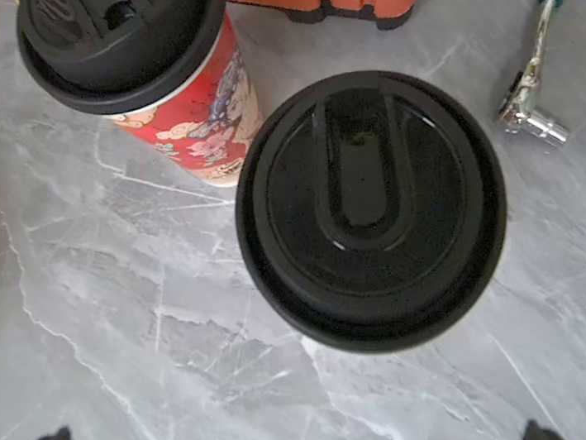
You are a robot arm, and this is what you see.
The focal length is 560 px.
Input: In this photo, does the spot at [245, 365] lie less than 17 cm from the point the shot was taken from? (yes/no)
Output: no
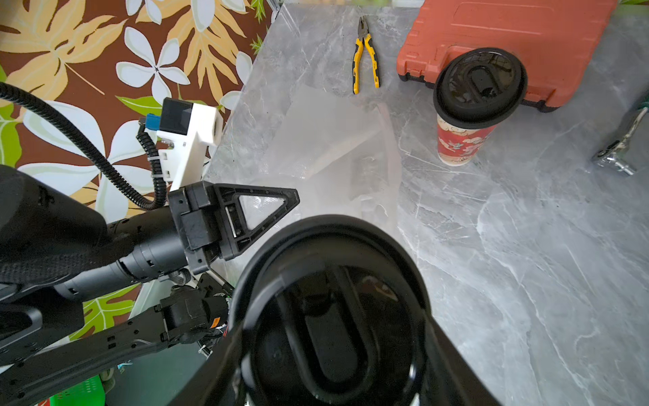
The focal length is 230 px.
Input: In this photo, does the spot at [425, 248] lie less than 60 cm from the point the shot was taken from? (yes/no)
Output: yes
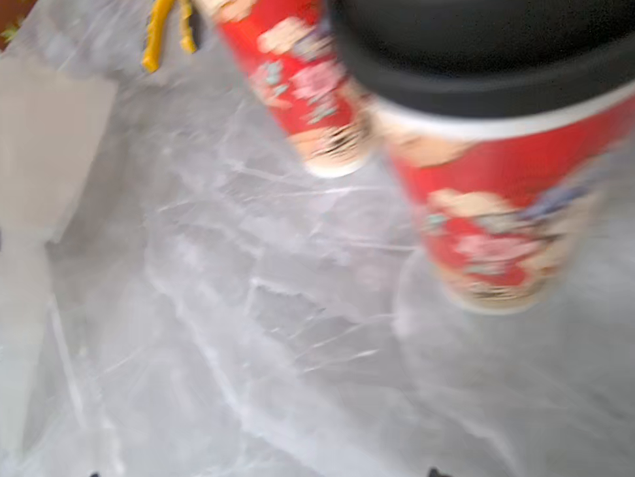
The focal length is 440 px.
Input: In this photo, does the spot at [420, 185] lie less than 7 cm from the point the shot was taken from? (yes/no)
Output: no
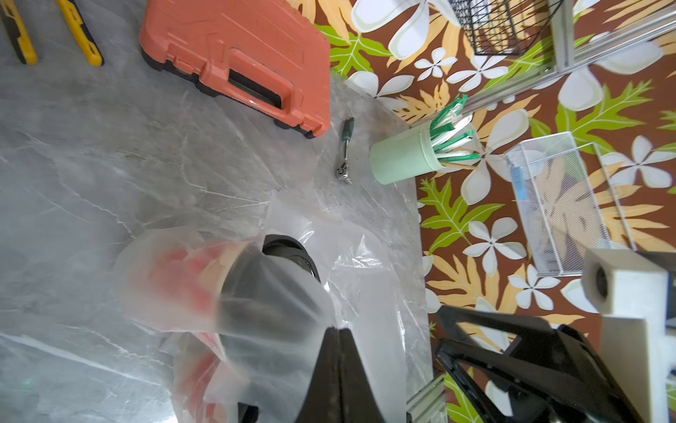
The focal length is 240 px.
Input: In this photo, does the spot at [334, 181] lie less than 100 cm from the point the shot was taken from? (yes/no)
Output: yes
